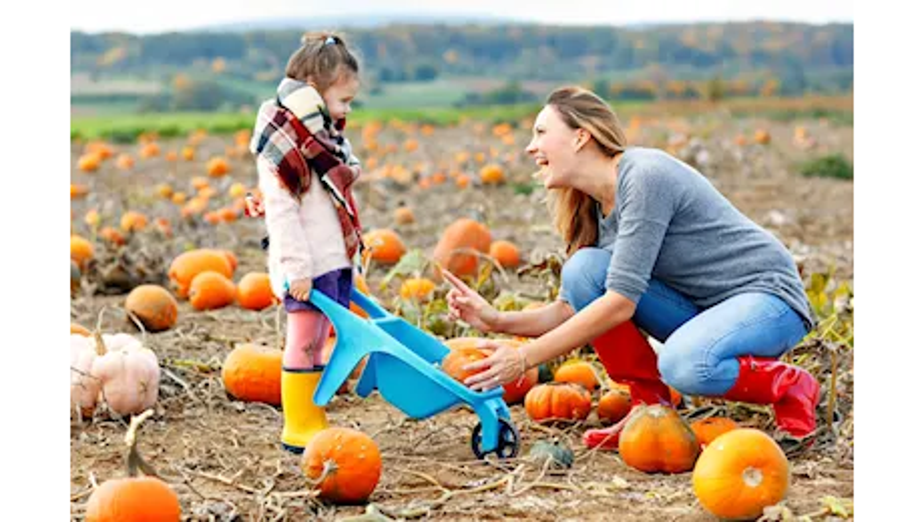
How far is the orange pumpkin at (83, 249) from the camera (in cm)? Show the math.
Opposite edges: (81, 236), (81, 268)
Real size ≈ 17.0 cm
Size in the image = 268 - 236 = 32 px
Focal length ≈ 1280 px
Distance = focal length × real size / size in the image = 1280 × 17.0 / 32 = 680.0 cm
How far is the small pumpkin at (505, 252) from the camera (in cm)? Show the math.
Opposite edges: (489, 253), (521, 253)
Real size ≈ 16.7 cm
Size in the image = 521 - 489 = 32 px
Distance = focal length × real size / size in the image = 1280 × 16.7 / 32 = 668.0 cm
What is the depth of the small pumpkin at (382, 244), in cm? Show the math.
Opposite edges: (365, 246), (405, 246)
Real size ≈ 21.7 cm
Size in the image = 405 - 365 = 40 px
Distance = focal length × real size / size in the image = 1280 × 21.7 / 40 = 694.4 cm
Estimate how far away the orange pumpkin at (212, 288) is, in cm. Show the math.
Opposite edges: (188, 290), (236, 290)
Real size ≈ 22.2 cm
Size in the image = 236 - 188 = 48 px
Distance = focal length × real size / size in the image = 1280 × 22.2 / 48 = 592.0 cm
